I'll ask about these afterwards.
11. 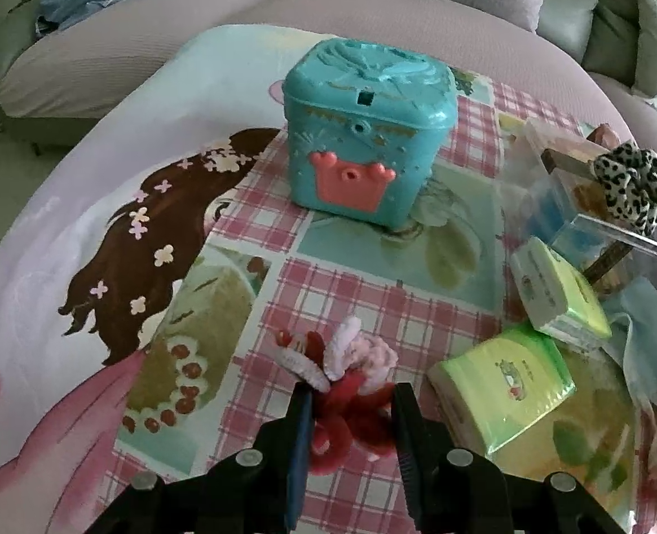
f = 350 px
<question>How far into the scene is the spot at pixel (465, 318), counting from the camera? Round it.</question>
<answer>Around 17 cm</answer>
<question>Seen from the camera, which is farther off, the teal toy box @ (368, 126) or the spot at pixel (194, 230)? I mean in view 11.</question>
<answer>The spot at pixel (194, 230)</answer>
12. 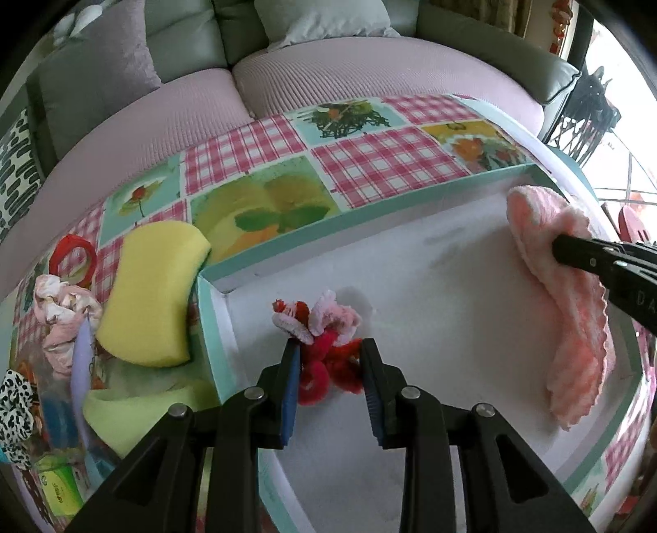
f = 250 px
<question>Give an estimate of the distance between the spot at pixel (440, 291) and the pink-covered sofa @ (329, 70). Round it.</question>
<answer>Around 42 cm</answer>
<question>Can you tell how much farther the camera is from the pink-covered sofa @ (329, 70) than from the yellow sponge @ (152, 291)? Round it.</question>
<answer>Around 20 cm</answer>
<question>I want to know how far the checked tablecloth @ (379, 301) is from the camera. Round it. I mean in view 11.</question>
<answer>Around 17 cm</answer>
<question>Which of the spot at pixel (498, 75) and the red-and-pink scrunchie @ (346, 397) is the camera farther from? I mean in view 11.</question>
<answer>The spot at pixel (498, 75)</answer>
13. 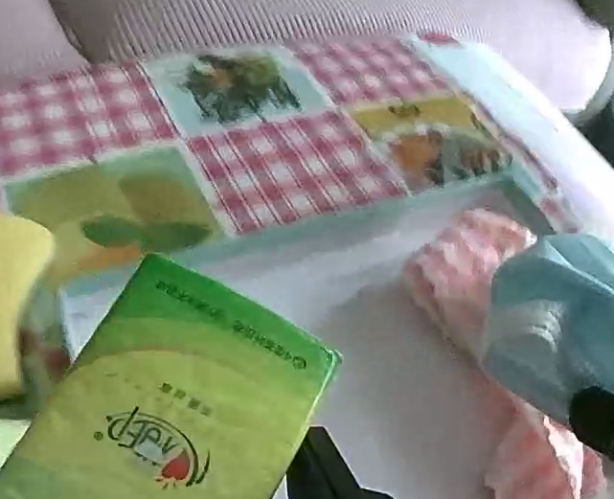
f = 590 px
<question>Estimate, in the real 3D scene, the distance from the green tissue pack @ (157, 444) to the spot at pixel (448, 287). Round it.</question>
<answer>Around 22 cm</answer>
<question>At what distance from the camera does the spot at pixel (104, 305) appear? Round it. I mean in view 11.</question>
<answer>Around 16 cm</answer>
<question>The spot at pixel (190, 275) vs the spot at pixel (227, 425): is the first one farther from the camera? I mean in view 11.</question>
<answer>Yes</answer>
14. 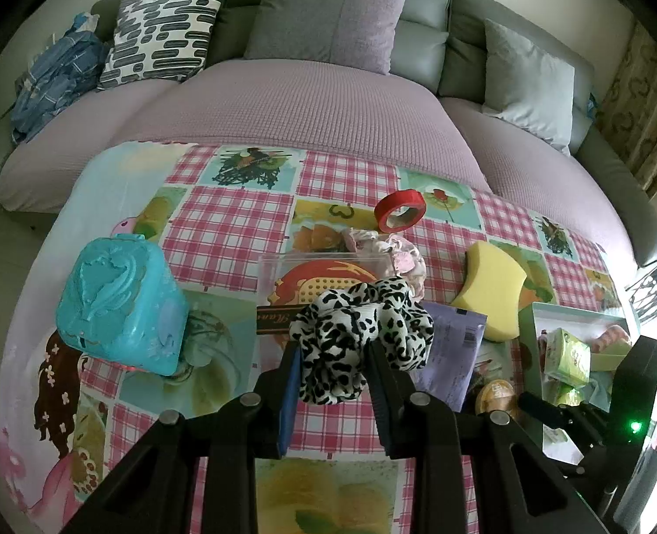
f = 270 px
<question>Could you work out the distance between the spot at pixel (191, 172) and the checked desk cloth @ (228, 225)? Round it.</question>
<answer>Around 11 cm</answer>
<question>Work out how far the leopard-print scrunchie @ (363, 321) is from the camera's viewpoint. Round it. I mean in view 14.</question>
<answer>Around 12 cm</answer>
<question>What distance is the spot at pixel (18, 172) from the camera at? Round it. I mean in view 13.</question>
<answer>Around 33 cm</answer>
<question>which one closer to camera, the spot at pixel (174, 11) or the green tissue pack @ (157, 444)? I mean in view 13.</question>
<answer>The green tissue pack @ (157, 444)</answer>
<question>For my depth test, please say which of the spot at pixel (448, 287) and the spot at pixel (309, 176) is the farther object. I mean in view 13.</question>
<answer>The spot at pixel (309, 176)</answer>
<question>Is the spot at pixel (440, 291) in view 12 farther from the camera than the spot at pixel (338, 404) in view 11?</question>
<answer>Yes</answer>
